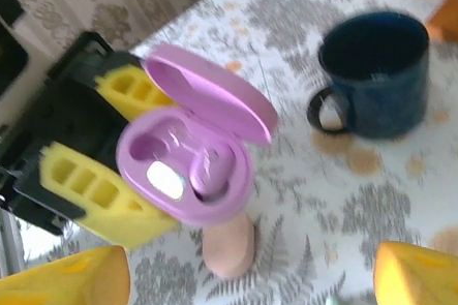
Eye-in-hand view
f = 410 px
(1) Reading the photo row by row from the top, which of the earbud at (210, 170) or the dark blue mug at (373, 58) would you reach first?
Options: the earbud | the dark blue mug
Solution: the dark blue mug
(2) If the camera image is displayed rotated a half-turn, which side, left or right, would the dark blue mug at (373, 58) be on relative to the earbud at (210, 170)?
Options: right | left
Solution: left
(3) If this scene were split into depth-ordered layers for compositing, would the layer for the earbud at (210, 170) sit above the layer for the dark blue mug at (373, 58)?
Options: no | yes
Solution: yes
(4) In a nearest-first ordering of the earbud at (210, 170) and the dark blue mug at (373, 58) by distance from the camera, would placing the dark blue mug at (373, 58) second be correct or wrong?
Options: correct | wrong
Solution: correct
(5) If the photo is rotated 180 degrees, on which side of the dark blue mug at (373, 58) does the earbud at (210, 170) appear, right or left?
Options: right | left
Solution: right
